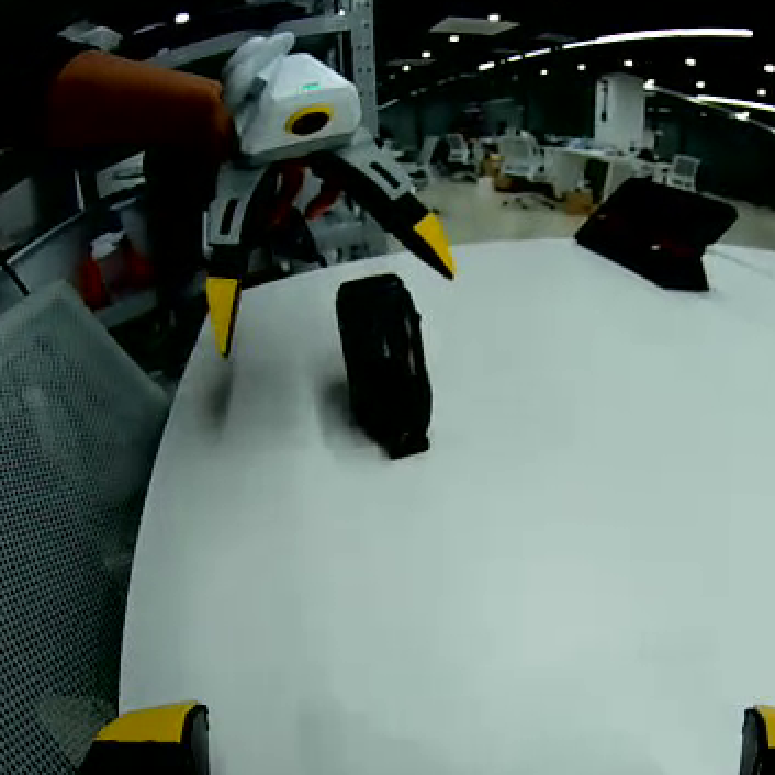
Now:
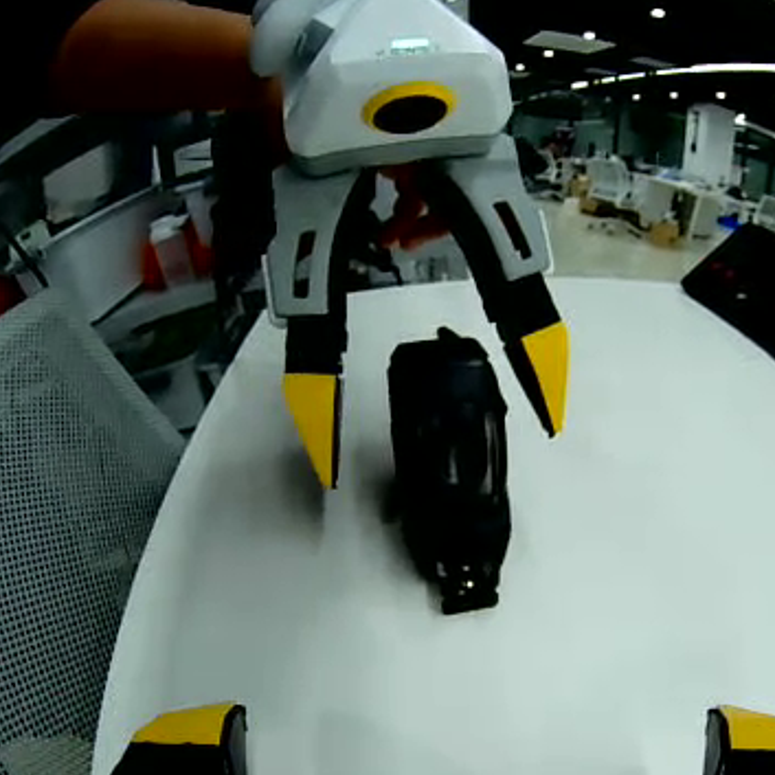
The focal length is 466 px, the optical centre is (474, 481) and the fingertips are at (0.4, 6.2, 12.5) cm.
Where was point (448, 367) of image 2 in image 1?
[376, 291]
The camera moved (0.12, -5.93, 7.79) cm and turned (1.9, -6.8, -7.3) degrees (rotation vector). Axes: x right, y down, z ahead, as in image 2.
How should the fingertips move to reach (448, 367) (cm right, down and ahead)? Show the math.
Same point in image 1: (376, 291)
Lens distortion: too large to triangulate
Depth by eye ≈ 17.5 cm
Right of the camera = (x - centre x) · depth / focal length = (448 - 474) · 17.5 / 466 = -1.0 cm
Down from the camera = (y - centre y) · depth / focal length = (367 - 481) · 17.5 / 466 = -4.3 cm
From the fingertips = (right, down, depth) - fingertips = (-1.0, -4.3, 17.5) - (0.4, 6.2, 12.5) = (-1.4, -10.5, 5.0) cm
Is that point where the fingertips would close? no
